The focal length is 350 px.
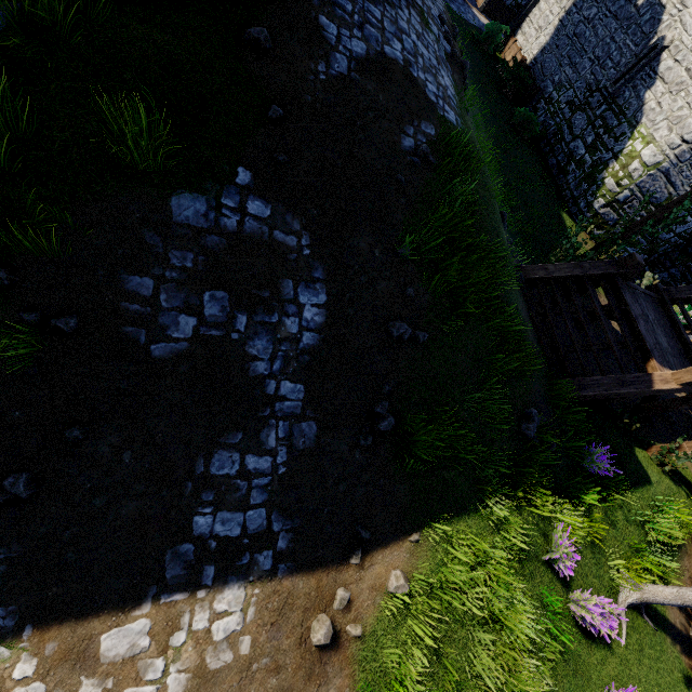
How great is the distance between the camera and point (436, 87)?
6.83 metres

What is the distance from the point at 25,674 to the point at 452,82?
11457mm

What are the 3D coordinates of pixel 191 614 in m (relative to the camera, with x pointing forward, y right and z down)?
(3.72, -1.66, 2.89)

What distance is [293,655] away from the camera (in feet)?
13.3

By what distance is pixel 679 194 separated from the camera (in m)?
14.4

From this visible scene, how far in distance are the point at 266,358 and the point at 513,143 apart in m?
18.4

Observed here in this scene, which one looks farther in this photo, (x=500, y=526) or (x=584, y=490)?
(x=584, y=490)

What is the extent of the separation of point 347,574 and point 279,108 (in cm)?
645

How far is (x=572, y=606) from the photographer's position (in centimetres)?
597

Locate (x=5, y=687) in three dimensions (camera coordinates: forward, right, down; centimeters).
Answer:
(304, -299, 300)

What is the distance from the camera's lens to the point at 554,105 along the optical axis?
18688mm

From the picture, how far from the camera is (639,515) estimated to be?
24.1ft

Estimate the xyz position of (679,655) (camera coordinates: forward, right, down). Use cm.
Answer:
(709, 683, 634)

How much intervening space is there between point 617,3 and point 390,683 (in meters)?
27.0

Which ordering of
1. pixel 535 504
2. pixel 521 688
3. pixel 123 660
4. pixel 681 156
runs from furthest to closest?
pixel 681 156 > pixel 535 504 > pixel 521 688 > pixel 123 660

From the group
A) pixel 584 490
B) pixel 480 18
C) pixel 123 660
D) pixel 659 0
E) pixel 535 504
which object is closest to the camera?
pixel 123 660

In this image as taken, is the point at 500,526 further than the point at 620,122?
No

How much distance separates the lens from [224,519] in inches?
160

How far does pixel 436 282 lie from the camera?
5477mm

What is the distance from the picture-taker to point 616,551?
7.08m

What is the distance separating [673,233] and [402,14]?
16.1 metres

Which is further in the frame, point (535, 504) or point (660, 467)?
point (660, 467)

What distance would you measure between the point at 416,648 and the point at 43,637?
426 cm
